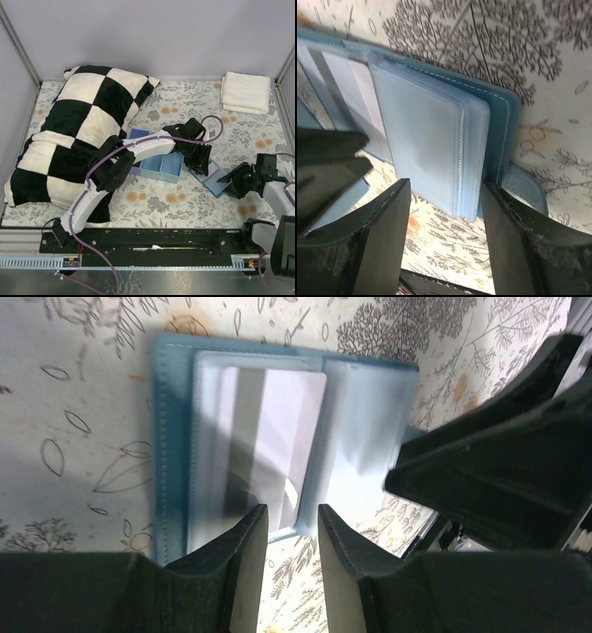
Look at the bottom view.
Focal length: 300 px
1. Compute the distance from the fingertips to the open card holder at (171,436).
0.066 meters
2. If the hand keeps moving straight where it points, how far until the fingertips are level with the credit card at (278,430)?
0.019 meters
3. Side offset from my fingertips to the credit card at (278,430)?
0.006 meters to the left
